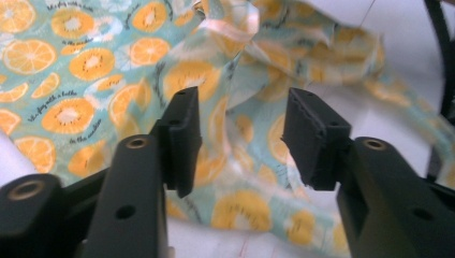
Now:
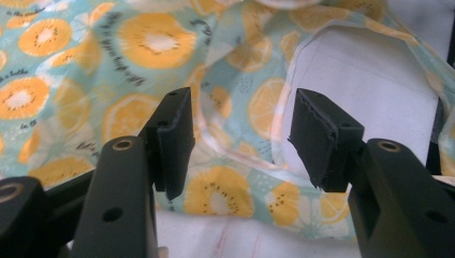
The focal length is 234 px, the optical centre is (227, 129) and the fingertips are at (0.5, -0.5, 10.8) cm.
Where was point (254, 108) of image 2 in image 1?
[273, 135]
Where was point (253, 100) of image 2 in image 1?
[273, 128]
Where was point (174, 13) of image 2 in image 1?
[208, 60]
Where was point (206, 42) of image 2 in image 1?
[229, 77]
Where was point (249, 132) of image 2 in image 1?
[268, 157]
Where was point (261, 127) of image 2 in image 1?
[278, 153]
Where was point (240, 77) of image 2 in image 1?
[262, 107]
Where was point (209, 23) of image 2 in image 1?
[234, 62]
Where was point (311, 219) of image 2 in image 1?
[324, 244]
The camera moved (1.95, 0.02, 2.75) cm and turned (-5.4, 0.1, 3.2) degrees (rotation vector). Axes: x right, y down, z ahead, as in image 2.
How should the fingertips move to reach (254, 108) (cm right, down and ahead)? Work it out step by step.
In image 1: (273, 135)
Lens distortion: small
Corrected for the turn = (273, 135) rotated by (5.4, -0.1, -3.2) degrees = (272, 110)
Disparity in x = 272 - 254 = 18 px
Pixels from centre = 272 - 227 = 45 px
Depth = (focal length · move right - pixels from centre · move ahead) / disparity = (234 · 1.95 - 45 · 2.75) / 18 = (456.3 - 123.75) / 18 = 332.55 / 18 = 18.5 cm
Right of the camera = (x - centre x) · depth / focal length = (254 - 227) · 18.5 / 234 = 2.1 cm
Down from the camera = (y - centre y) · depth / focal length = (108 - 129) · 18.5 / 234 = -1.7 cm
Offset = (right, down, depth) - fingertips = (2.1, -1.7, 18.5) - (0.5, -0.5, 10.8) = (1.6, -1.2, 7.7) cm
Between the fingers? no
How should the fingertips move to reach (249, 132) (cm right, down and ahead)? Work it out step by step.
In image 1: (268, 157)
Lens distortion: small
Corrected for the turn = (268, 157) rotated by (5.4, -0.1, -3.2) degrees = (268, 133)
Disparity in x = 268 - 249 = 19 px
Pixels from centre = 268 - 227 = 41 px
Depth = (focal length · move right - pixels from centre · move ahead) / disparity = (234 · 1.95 - 41 · 2.75) / 19 = (456.3 - 112.75) / 19 = 343.55 / 19 = 18.1 cm
Right of the camera = (x - centre x) · depth / focal length = (249 - 227) · 18.1 / 234 = 1.7 cm
Down from the camera = (y - centre y) · depth / focal length = (132 - 129) · 18.1 / 234 = 0.2 cm
Offset = (right, down, depth) - fingertips = (1.7, 0.2, 18.1) - (0.5, -0.5, 10.8) = (1.2, 0.7, 7.3) cm
Between the fingers? no
